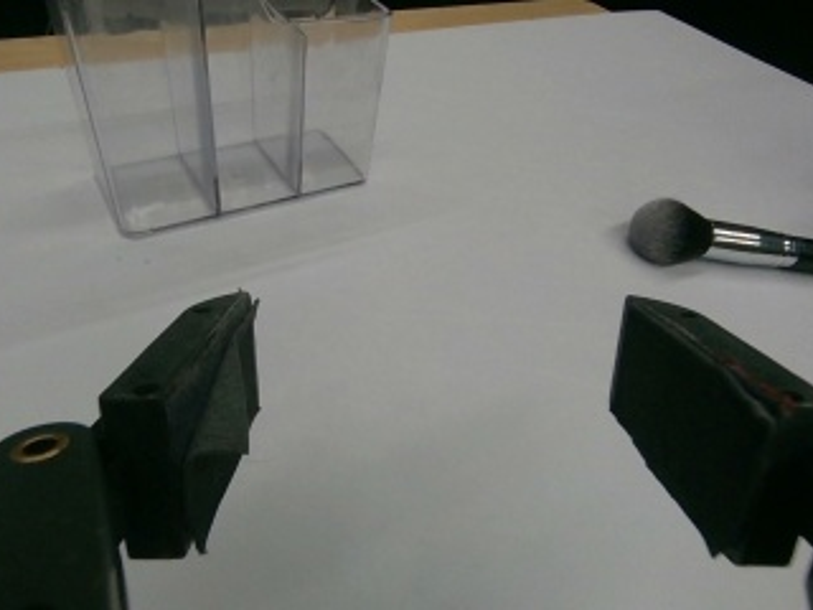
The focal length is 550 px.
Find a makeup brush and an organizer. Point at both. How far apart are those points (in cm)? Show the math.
Makeup brush: pixel (674, 235), depth ≈ 27.0 cm
Organizer: pixel (224, 87), depth ≈ 21.7 cm
Offset in the image plane ≈ 21.3 cm
Depth offset = 27.0 − 21.7 = 5.3 cm
Straight-line distance = √(offset in the image plane² + depth offset²) = √(21.3² + 5.3²) = 21.9 cm
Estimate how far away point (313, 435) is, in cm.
18.4
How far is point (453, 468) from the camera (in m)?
0.18
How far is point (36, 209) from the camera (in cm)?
24.4
